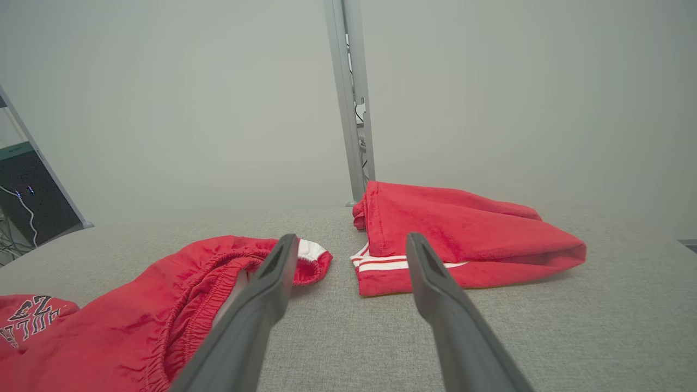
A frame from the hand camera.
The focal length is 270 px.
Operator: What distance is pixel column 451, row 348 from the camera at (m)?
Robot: 0.066 m
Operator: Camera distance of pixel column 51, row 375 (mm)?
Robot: 184 mm
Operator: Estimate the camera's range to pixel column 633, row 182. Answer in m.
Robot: 0.586 m
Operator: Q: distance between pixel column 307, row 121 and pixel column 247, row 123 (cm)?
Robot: 15.3 cm
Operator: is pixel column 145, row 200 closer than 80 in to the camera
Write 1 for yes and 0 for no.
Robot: 1
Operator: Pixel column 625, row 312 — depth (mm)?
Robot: 197 mm
